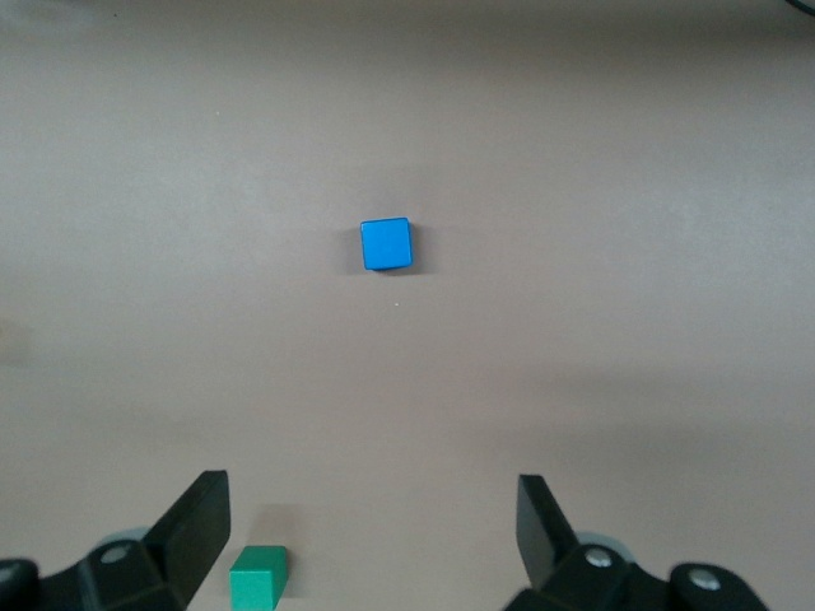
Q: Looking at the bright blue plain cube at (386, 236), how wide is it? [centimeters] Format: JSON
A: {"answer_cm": 5}
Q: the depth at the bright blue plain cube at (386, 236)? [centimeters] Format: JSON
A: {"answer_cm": 51}
